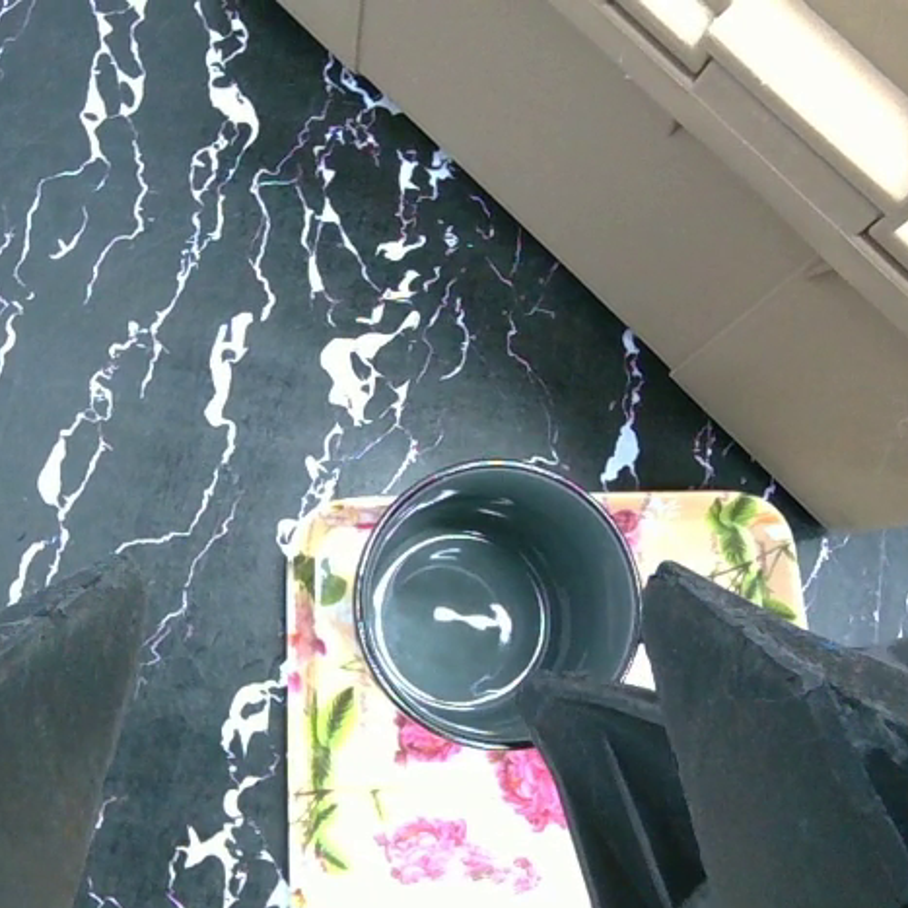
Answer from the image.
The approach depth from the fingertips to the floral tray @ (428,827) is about 2 cm.
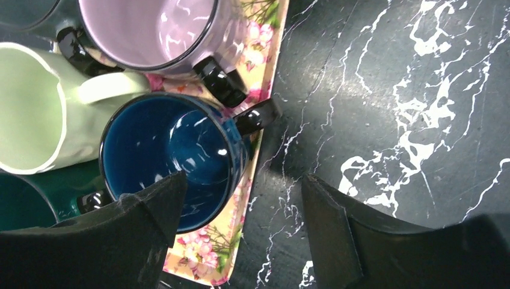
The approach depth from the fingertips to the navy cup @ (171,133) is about 6 cm.
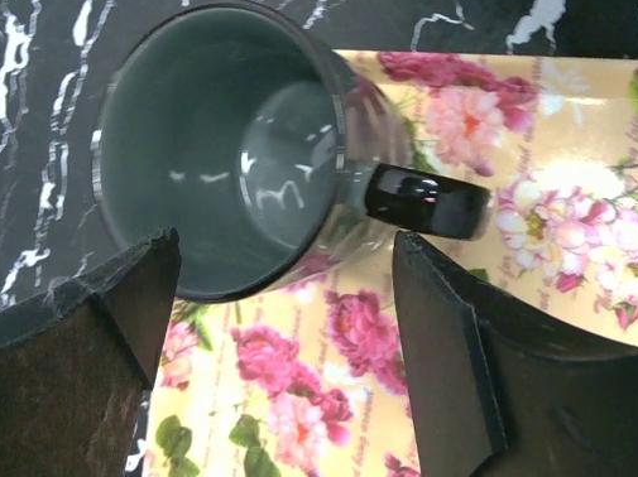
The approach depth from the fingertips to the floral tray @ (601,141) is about 5 cm.
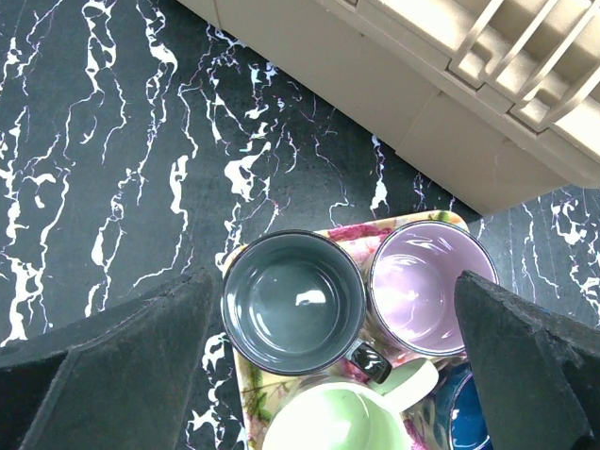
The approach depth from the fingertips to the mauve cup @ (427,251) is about 10 cm.
